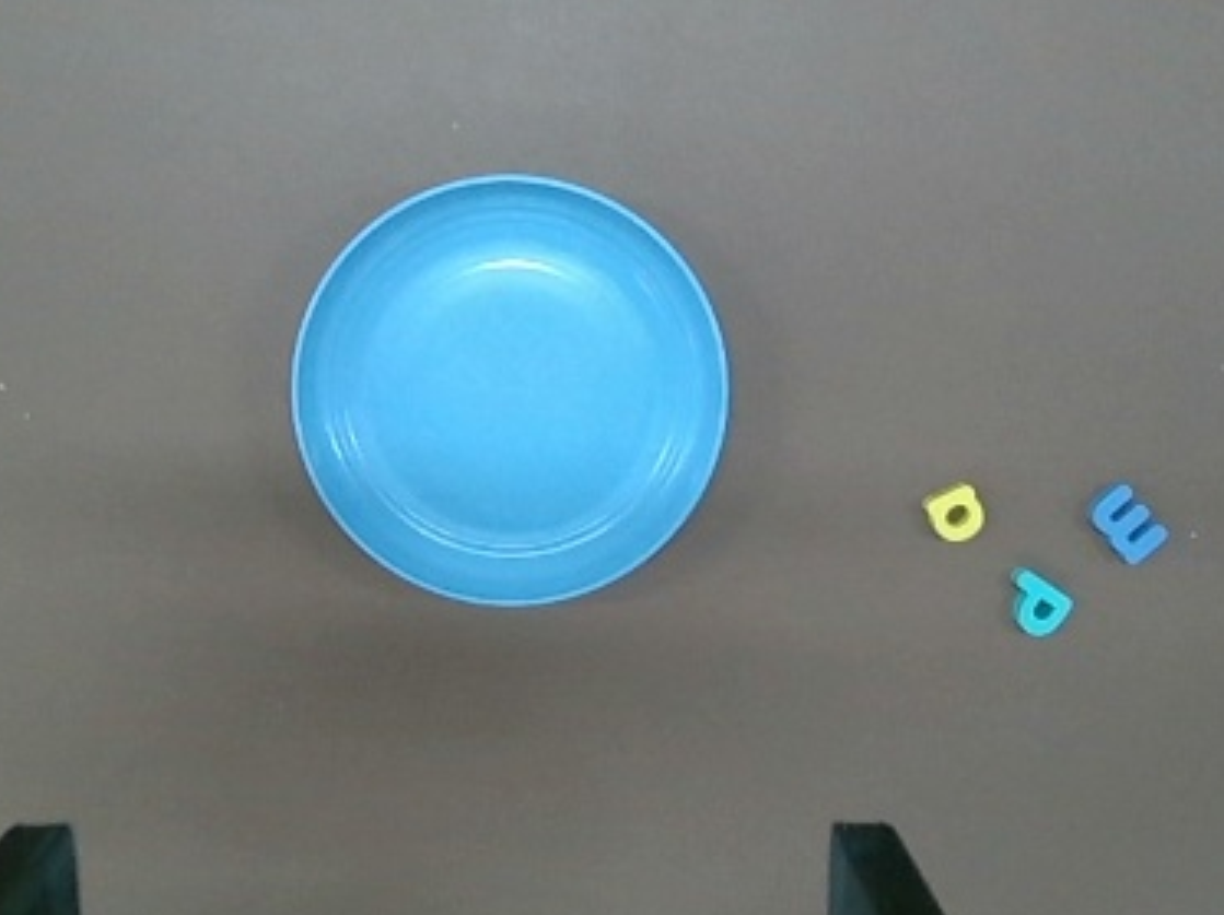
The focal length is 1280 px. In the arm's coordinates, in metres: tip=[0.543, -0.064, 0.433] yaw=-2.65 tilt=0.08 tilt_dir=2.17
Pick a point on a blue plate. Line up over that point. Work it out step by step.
Blue plate: at (510, 349)
Going straight down, the gripper lands at: (509, 353)
Error right in the image ≈ 0.001 m
Error up in the image ≈ 0.002 m
Image right, in the arm's axes = (cos(yaw), sin(yaw)) = (cos(-2.65), sin(-2.65)) = (-0.882, -0.472)
Image up, in the arm's axes = (-sin(yaw), cos(yaw)) = (0.472, -0.882)
Move = error right × image right + error up × image up = 0.001 × (-0.882, -0.472) + 0.002 × (0.472, -0.882) = (0.000, -0.002) m
Goal = tip + move = (0.543, -0.064) + (0.000, -0.002) = (0.543, -0.066) m
Length of the move = √(0.000² + (-0.002)²) = 0.002 m
Lined up already (within 0.02 m)? 0.002 < 0.02, so yes
